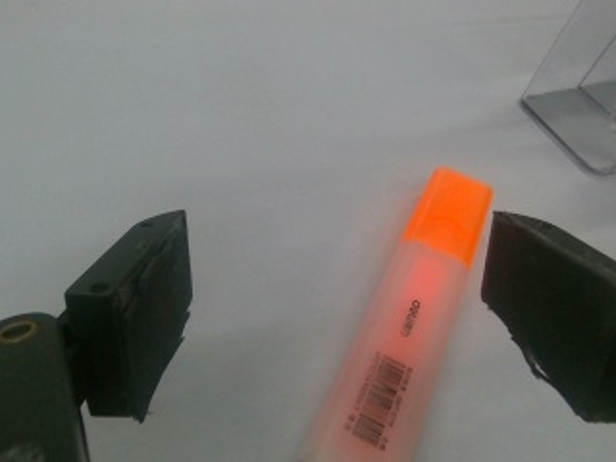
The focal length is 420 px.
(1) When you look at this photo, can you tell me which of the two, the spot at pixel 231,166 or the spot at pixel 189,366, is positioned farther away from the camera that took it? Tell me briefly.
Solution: The spot at pixel 231,166.
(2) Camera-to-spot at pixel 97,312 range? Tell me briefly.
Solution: The camera is 6cm from the spot at pixel 97,312.
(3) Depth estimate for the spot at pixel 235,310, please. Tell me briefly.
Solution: It's 13cm away.
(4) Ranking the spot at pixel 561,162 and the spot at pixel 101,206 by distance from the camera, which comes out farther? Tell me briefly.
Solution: The spot at pixel 561,162 lies farther out.
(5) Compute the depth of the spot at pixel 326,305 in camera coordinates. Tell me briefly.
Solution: Roughly 14cm.
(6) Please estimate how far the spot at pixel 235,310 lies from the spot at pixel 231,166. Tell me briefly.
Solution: It comes to 6cm.
